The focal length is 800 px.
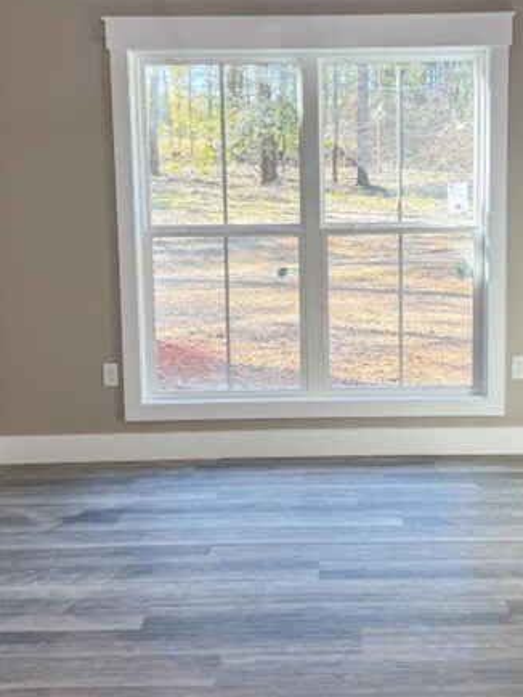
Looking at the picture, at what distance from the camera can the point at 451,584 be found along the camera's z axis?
2850 mm

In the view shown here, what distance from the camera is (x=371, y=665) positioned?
7.96 feet

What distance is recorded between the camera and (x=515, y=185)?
3.83 meters

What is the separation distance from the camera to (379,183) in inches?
157

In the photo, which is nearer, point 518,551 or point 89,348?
point 518,551

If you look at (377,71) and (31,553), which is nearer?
(31,553)

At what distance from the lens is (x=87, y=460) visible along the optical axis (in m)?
4.27

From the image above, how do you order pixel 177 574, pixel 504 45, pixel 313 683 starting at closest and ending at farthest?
pixel 313 683
pixel 177 574
pixel 504 45

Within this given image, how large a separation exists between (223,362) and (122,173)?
42.8 inches

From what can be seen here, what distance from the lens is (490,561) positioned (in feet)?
9.82

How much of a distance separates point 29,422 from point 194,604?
5.93ft

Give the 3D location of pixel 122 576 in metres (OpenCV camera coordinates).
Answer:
(-0.49, 0.82, 3.05)

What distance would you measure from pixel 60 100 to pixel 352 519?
2430 millimetres

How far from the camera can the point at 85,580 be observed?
3037mm

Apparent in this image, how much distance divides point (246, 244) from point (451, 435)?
144cm

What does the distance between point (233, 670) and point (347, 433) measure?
6.06 feet

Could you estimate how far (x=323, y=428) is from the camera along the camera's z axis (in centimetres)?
417

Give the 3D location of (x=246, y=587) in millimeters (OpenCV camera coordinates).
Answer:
(-45, 829, 2909)

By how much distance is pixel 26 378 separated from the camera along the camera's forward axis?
422 centimetres

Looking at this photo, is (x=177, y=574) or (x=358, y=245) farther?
(x=358, y=245)

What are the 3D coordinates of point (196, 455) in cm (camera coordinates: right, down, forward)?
(-32, 54, 423)

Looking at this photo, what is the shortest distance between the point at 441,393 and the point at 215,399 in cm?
117

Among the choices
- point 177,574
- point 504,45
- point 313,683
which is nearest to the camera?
point 313,683
